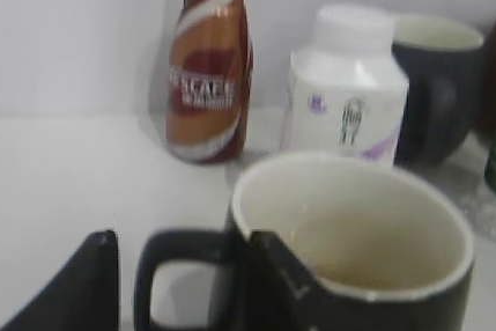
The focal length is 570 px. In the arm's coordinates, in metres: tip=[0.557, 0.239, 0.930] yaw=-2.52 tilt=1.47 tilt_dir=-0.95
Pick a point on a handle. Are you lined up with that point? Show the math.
Handle: pixel (442, 92)
Where the gripper would land if lowered straight down: below the image
Gap right in the image ~ 0.166 m
Gap up in the image ~ 0.230 m
Image right, in the arm's axes = (cos(yaw), sin(yaw)) = (cos(-2.52), sin(-2.52)) = (-0.813, -0.582)
Image up, in the arm's axes = (-sin(yaw), cos(yaw)) = (0.582, -0.813)
Move = gap right * image right + gap up * image up = 0.166 * (-0.813, -0.582) + 0.230 * (0.582, -0.813) = (-0.001, -0.284) m
Target = tip + move = (0.557, 0.239) + (-0.001, -0.284) = (0.556, -0.045) m
Distance to move = sqrt((-0.001)**2 + (-0.284)**2) = 0.284 m
Lined up (within 0.02 m)? 0.284 >= 0.02, so no
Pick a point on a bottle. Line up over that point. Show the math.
Bottle: pixel (211, 63)
Where the gripper would land if lowered straight down: below the image
Gap right in the image ~ 0.024 m
Gap up in the image ~ 0.240 m
Image right, in the arm's axes = (cos(yaw), sin(yaw)) = (cos(-2.52), sin(-2.52)) = (-0.813, -0.582)
Image up, in the arm's axes = (-sin(yaw), cos(yaw)) = (0.582, -0.813)
Move = gap right * image right + gap up * image up = 0.024 * (-0.813, -0.582) + 0.240 * (0.582, -0.813) = (0.120, -0.209) m
Target = tip + move = (0.557, 0.239) + (0.120, -0.209) = (0.677, 0.030) m
Distance to move = sqrt(0.120**2 + (-0.209)**2) = 0.241 m
Lined up to begin with (within 0.02 m)? 0.241 >= 0.02, so no
